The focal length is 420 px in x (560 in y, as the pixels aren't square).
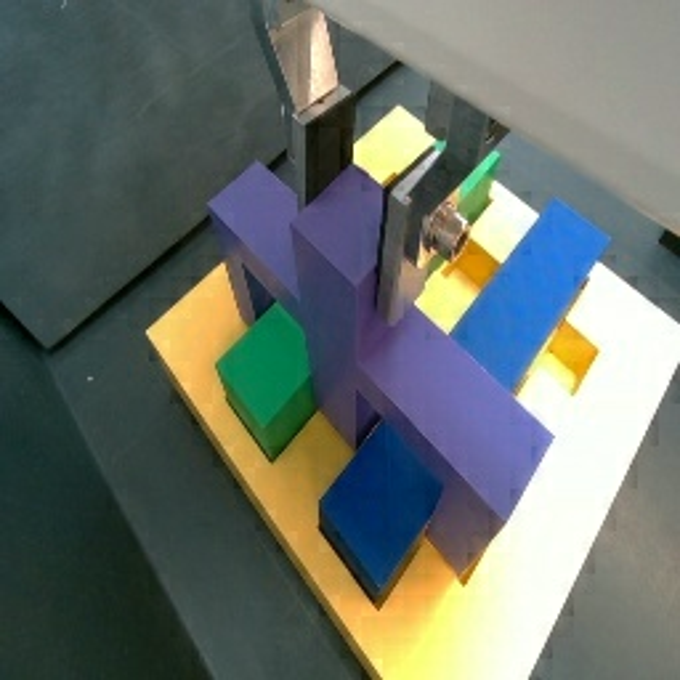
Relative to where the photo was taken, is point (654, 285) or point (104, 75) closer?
point (104, 75)

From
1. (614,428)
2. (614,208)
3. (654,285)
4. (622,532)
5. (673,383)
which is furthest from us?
(614,208)

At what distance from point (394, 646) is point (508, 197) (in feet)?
0.745

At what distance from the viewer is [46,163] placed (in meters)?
0.282

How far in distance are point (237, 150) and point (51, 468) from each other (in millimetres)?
227

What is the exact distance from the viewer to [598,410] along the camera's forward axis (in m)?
0.224

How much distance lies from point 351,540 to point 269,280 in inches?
3.52

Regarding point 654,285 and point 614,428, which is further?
point 654,285

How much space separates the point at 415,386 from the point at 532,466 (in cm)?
4.2

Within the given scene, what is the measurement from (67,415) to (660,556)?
14.79 inches

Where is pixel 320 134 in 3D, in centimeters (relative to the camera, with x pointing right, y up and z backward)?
(-0.4, 5.0, -13.2)

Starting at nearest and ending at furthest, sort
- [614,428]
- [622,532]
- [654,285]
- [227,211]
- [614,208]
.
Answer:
1. [227,211]
2. [614,428]
3. [622,532]
4. [654,285]
5. [614,208]

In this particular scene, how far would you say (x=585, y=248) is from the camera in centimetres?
23.3

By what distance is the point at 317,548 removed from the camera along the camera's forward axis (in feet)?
0.641

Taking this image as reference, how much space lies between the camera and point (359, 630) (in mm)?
182

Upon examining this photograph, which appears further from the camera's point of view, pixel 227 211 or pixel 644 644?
pixel 644 644

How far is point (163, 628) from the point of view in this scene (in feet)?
0.706

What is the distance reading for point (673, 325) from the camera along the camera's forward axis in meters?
0.245

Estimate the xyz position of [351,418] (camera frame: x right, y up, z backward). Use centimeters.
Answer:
(0.9, -2.6, -18.9)

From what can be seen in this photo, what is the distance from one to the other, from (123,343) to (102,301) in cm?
3.1

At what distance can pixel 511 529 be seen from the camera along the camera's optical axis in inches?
7.84

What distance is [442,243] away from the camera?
0.112m

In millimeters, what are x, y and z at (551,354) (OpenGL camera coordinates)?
(141, -6, -265)
